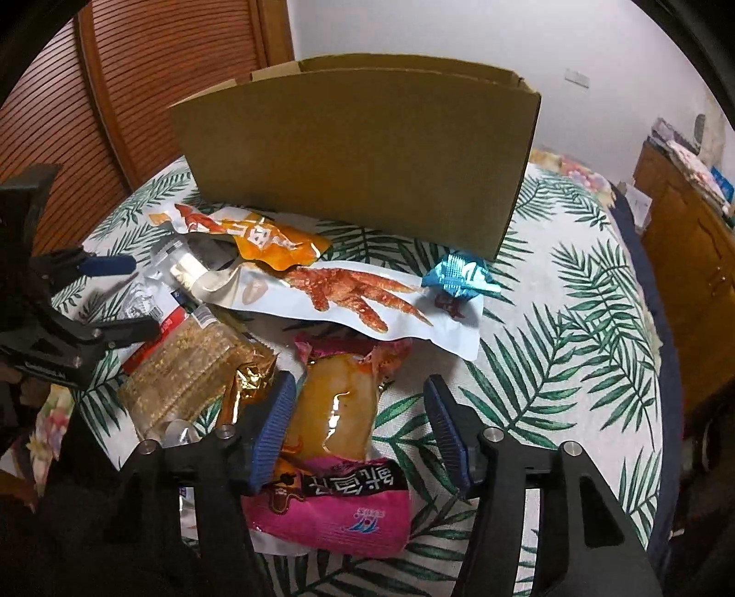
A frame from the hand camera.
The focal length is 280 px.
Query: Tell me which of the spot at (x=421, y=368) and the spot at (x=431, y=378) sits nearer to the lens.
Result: The closer one is the spot at (x=431, y=378).
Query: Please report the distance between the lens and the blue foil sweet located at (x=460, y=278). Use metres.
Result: 0.132 meters or so.
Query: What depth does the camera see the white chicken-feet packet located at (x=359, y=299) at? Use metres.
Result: Its depth is about 0.145 meters.
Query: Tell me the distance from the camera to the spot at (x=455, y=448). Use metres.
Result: About 0.075 meters.
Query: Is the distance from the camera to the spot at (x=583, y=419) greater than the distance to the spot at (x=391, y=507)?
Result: Yes
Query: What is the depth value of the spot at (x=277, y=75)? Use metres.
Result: 0.275 meters, roughly.
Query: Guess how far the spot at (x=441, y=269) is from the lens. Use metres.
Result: 0.137 meters, roughly.
